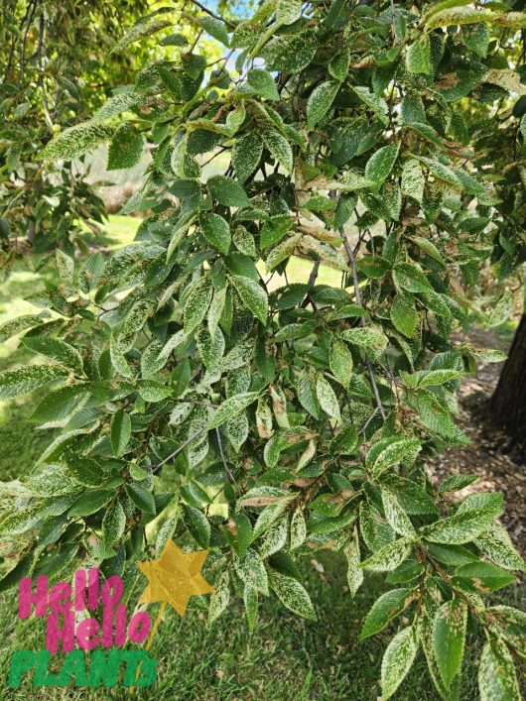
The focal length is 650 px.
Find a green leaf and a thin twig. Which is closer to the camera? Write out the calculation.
Green leaf: at (450, 638), depth ≈ 42.8 cm
Thin twig: at (362, 317), depth ≈ 60.4 cm
Depths: 42.8 < 60.4
Closer: green leaf
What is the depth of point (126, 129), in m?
0.503
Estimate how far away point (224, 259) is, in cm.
54.1
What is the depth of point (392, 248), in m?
0.593
